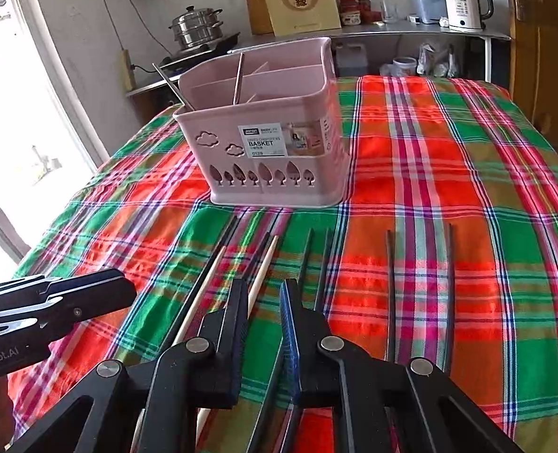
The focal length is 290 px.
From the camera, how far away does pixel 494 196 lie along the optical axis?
0.721ft

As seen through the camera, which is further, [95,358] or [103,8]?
[103,8]

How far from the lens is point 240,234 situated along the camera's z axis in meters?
0.27

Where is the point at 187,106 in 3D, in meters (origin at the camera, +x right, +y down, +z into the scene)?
(-0.091, -0.121, 0.265)

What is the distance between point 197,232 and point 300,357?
0.23 meters

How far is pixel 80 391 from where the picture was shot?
0.05 metres

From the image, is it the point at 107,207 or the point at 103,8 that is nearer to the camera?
the point at 107,207

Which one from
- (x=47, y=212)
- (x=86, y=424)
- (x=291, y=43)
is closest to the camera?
(x=86, y=424)

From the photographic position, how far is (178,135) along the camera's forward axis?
1.640 ft

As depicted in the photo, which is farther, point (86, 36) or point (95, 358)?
point (86, 36)

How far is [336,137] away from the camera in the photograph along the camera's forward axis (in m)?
0.25

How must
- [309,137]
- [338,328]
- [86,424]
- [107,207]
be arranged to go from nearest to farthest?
[86,424]
[338,328]
[309,137]
[107,207]

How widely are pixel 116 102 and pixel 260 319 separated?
150.4cm

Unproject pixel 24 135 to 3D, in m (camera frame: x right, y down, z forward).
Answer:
(-2.776, -0.975, 2.153)

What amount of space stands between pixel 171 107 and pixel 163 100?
96.6cm

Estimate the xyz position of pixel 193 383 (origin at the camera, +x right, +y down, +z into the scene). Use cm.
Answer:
(-2.2, 4.1, 6.6)

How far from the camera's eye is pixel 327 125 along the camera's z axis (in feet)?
0.73

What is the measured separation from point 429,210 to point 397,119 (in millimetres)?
190

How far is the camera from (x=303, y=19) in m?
1.05

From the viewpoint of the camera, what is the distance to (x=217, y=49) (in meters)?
1.11

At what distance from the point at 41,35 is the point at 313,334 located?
5.183 ft

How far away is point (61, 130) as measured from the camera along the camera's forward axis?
3.713ft

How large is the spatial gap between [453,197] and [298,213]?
0.15 m
